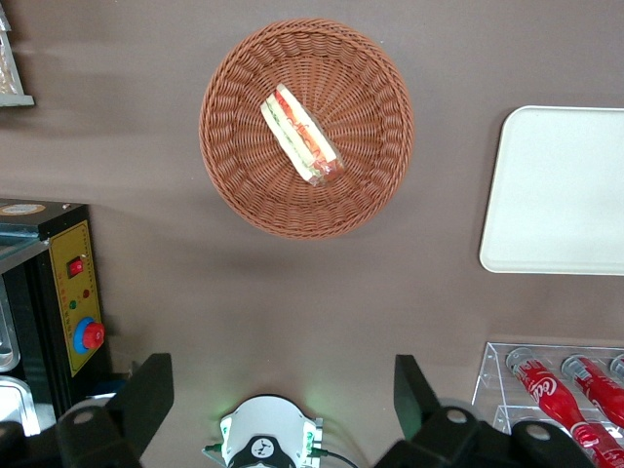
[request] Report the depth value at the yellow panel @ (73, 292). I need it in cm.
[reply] 56.9 cm
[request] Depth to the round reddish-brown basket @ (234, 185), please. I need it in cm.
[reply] 55.4 cm
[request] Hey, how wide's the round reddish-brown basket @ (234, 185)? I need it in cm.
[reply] 29.0 cm
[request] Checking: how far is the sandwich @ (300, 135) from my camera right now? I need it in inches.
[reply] 18.7 in
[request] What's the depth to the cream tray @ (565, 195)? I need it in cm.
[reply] 59.6 cm
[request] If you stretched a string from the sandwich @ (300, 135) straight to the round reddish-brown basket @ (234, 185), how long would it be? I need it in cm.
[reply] 13.8 cm
